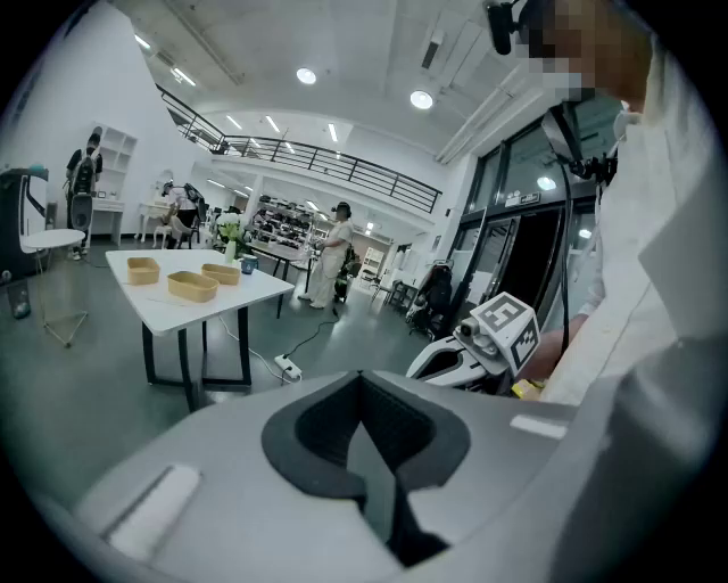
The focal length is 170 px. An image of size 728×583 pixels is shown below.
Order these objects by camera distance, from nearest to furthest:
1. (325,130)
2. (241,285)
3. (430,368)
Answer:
(430,368), (241,285), (325,130)

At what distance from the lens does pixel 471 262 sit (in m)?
2.715

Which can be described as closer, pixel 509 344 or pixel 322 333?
pixel 509 344

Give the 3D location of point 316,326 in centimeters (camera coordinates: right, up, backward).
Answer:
(-56.6, -48.0, -213.7)

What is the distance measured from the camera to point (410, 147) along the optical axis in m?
4.033

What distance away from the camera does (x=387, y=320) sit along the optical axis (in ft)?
11.073

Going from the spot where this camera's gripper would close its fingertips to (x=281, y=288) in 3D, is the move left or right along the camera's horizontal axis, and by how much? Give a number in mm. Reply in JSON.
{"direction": "left", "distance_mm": 394}

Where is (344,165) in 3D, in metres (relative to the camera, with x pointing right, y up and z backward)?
(-0.467, 3.417, -4.160)

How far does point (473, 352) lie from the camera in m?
0.201

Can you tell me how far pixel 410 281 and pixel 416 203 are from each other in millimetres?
2224

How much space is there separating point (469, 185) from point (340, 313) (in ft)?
13.220

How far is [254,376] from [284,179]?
491.8cm

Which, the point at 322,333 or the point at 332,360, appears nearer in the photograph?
the point at 332,360

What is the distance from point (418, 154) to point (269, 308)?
212.12 inches

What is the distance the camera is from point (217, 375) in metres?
0.887

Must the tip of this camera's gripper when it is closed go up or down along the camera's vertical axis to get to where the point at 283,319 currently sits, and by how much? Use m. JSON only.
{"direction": "down", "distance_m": 0.316}

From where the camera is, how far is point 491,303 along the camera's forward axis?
8.40 inches

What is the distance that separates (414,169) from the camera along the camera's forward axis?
415.8 centimetres

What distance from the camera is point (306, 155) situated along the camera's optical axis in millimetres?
4140

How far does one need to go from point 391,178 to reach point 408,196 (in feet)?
2.225

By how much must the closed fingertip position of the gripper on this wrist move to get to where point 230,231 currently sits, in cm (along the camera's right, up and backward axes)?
(-71.5, 36.3, -66.6)

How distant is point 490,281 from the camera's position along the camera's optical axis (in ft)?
7.195

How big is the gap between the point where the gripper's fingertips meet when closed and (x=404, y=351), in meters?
2.458

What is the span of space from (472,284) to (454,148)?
11.737 ft

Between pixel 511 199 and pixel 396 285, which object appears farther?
pixel 396 285

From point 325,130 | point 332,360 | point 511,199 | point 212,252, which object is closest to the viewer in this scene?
point 212,252

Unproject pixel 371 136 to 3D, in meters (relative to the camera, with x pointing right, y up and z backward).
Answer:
(0.300, 4.393, -3.975)
